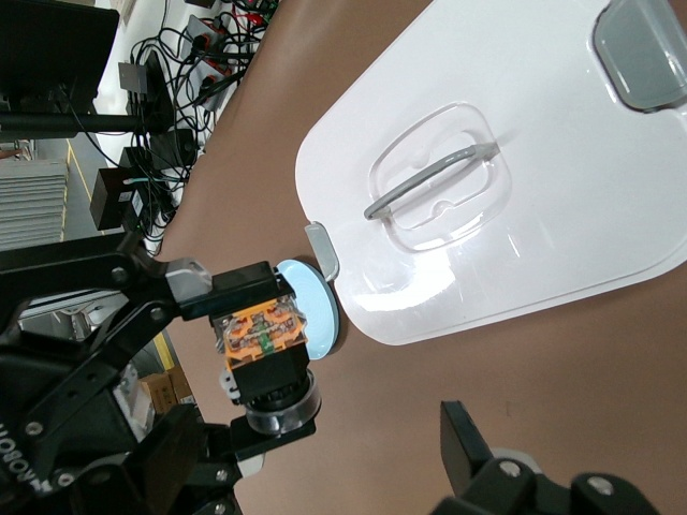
Depth check: is the switch @ (x=264, y=343) in front of the surface at (x=248, y=102) from the camera's point of view? Write 1 for yes and 0 for no.
1
camera to the surface at (x=659, y=490) distance pls
Tell me briefly.
40.4 centimeters, roughly.
What's the depth to the surface at (x=287, y=94)? Answer in a sentence.
The depth is 67.5 centimeters.
Work out how far the surface at (x=279, y=391) is from the camera's viewpoint. Tell me briefly.
21.1 centimeters, roughly.
